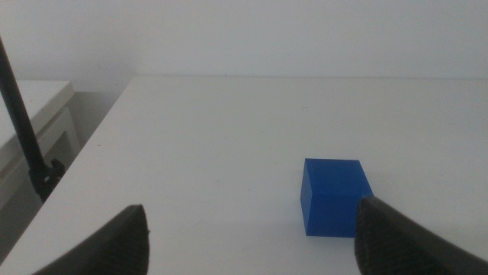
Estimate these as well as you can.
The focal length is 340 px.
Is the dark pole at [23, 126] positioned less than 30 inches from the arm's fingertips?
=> yes
